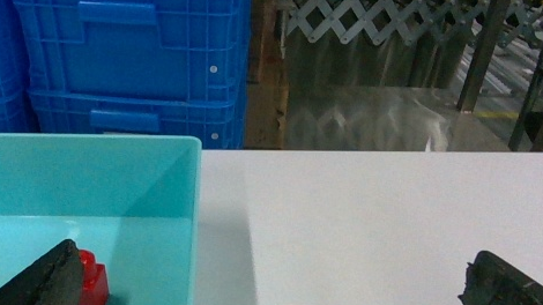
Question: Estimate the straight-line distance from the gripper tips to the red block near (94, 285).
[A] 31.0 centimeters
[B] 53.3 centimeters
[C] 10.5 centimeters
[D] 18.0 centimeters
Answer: A

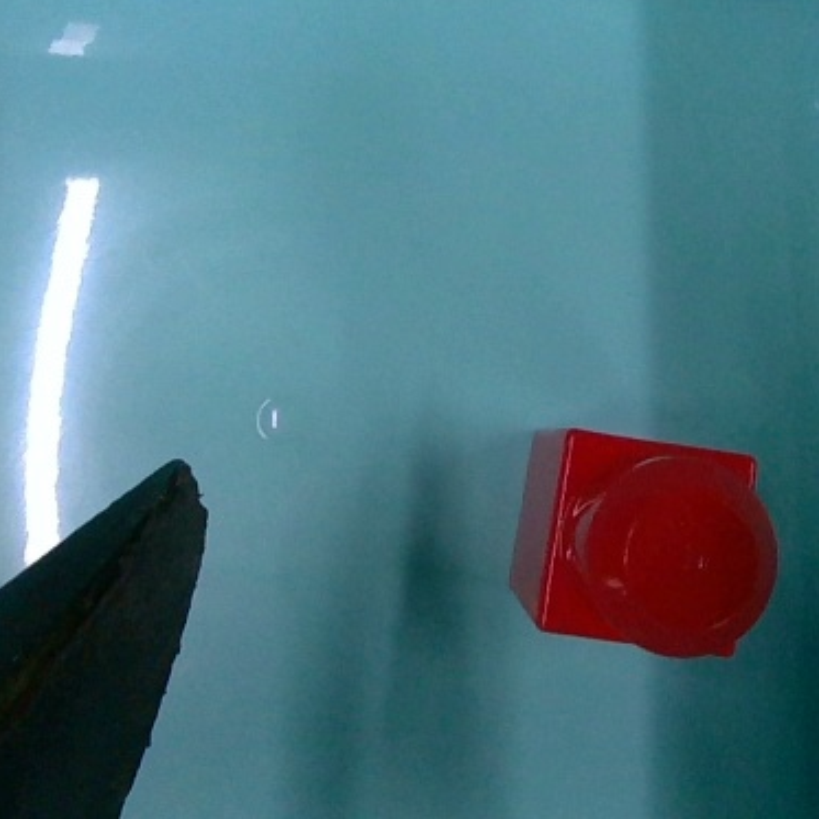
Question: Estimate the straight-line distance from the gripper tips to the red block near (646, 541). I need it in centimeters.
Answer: 2.3 centimeters

